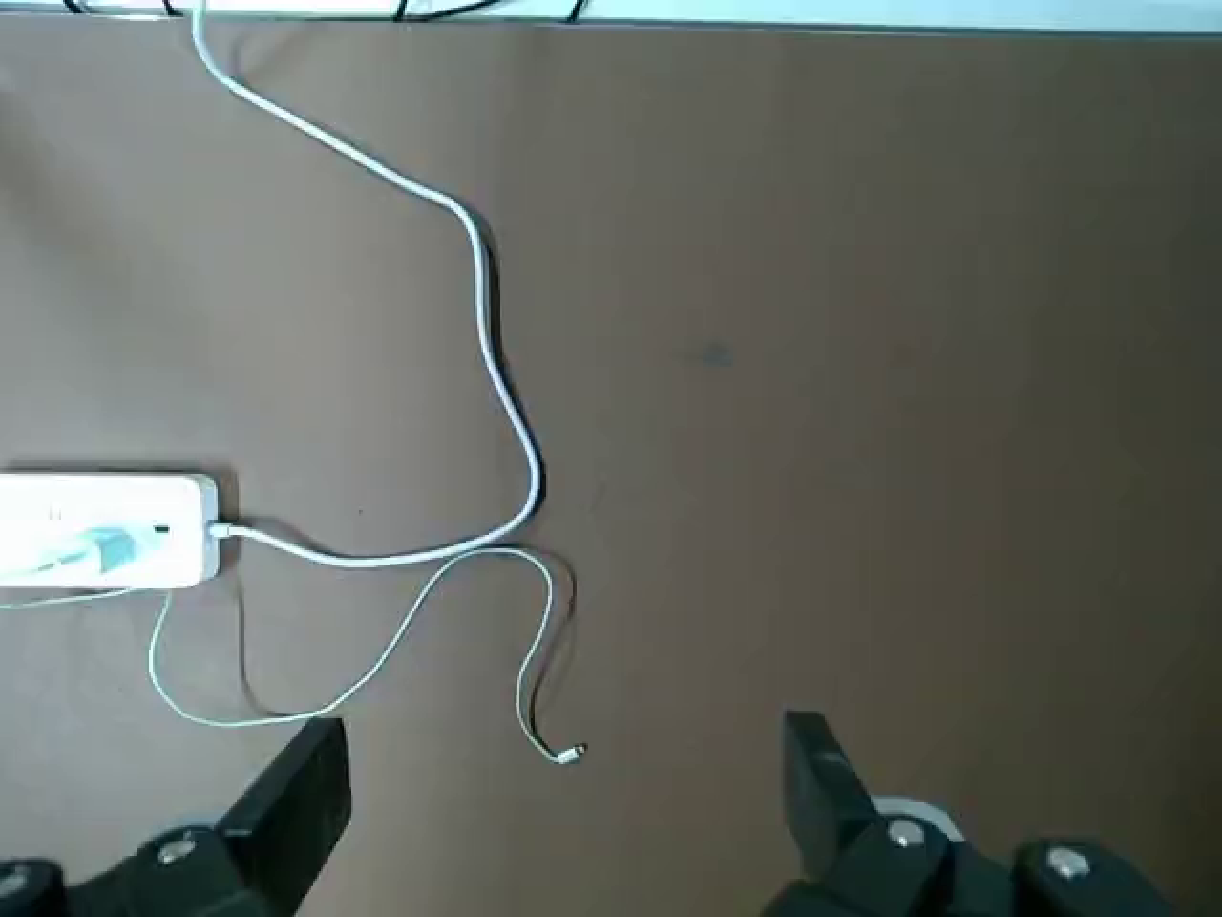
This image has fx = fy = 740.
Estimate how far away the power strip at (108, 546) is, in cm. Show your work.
True size: about 9.0 cm
Endpoints: (108, 589), (110, 474)
Size in pixels = sqrt((110 - 108)^2 + (589 - 474)^2) = 115 px
Depth = focal length * true size / size in pixels = 740 * 9.0 / 115 = 57.9 cm
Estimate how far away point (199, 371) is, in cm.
59.0
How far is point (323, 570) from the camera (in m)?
0.60
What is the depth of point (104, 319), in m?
0.58
